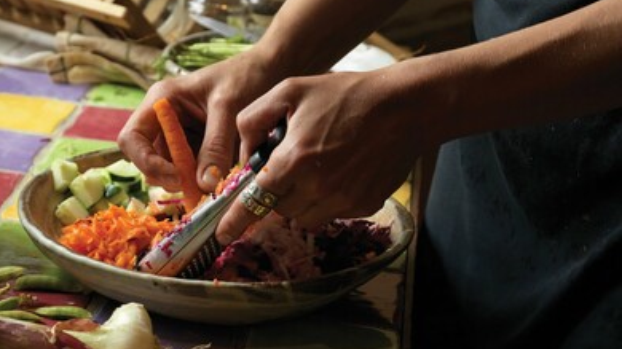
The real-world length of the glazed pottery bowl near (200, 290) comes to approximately 0.26 m.
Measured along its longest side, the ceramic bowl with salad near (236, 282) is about 0.28 m.
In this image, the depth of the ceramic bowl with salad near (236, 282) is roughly 1.33 m.
